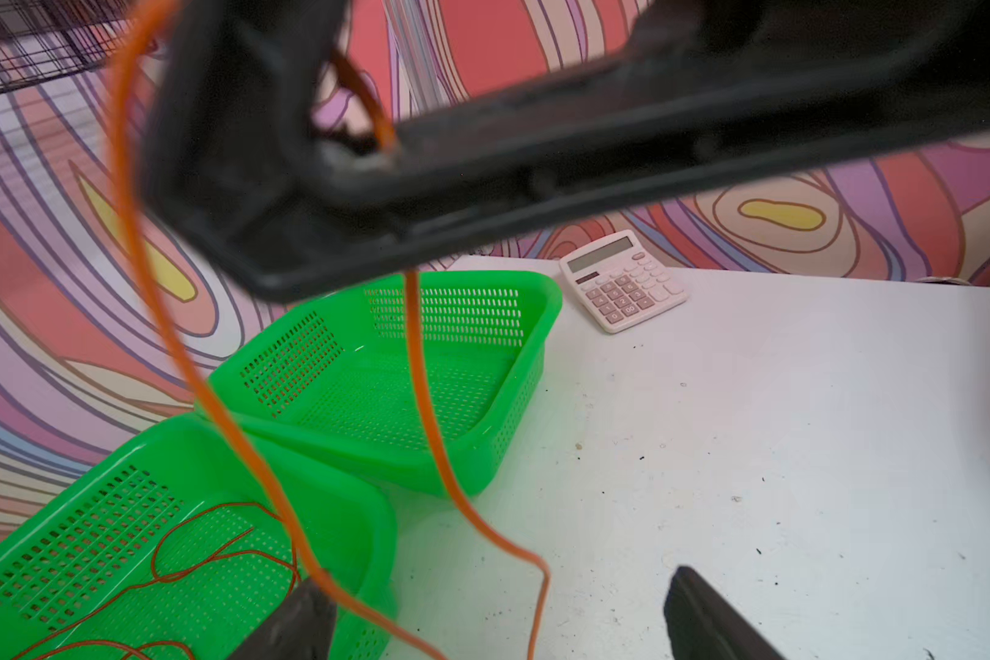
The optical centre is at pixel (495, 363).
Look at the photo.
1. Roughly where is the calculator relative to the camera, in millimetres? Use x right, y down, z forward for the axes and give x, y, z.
(156, -101, 549)
